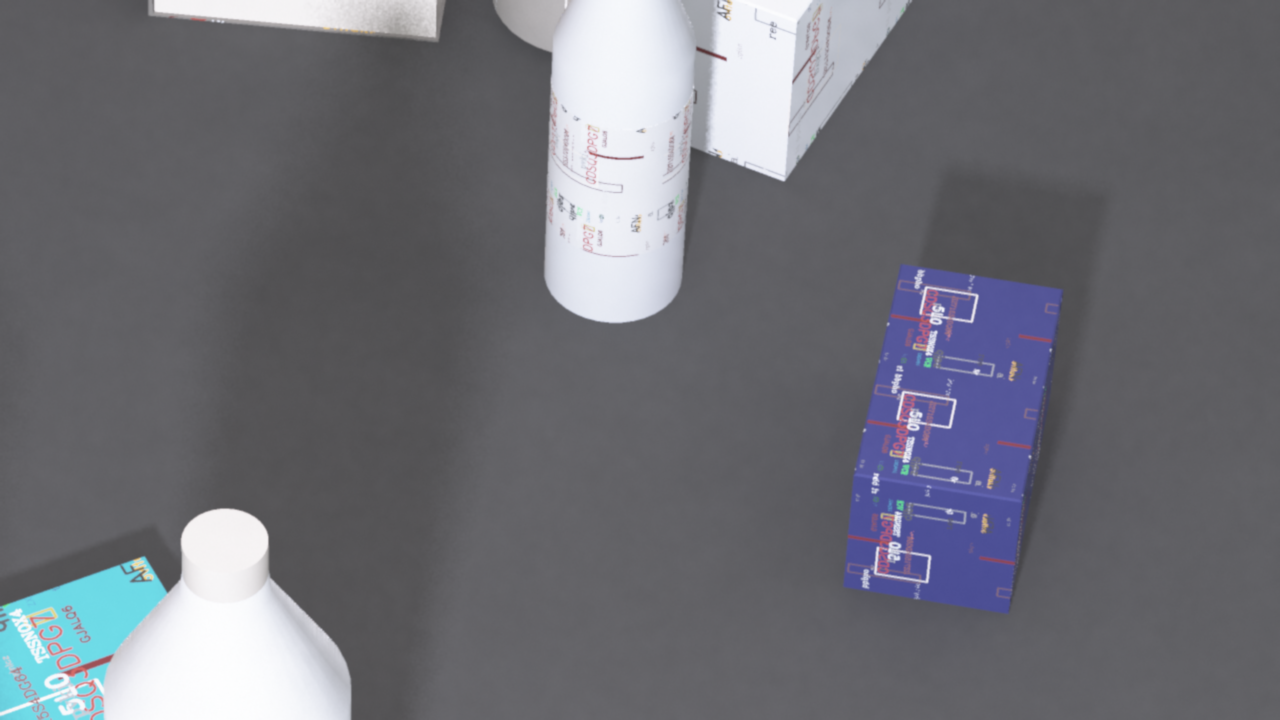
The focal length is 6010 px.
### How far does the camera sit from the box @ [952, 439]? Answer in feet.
8.1

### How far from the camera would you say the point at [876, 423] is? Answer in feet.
8.1

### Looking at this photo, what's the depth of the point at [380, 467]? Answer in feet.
8.3

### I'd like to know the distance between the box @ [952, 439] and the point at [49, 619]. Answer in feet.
1.2

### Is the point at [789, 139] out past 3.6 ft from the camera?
Yes.

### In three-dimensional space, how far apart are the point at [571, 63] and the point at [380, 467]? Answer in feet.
0.6

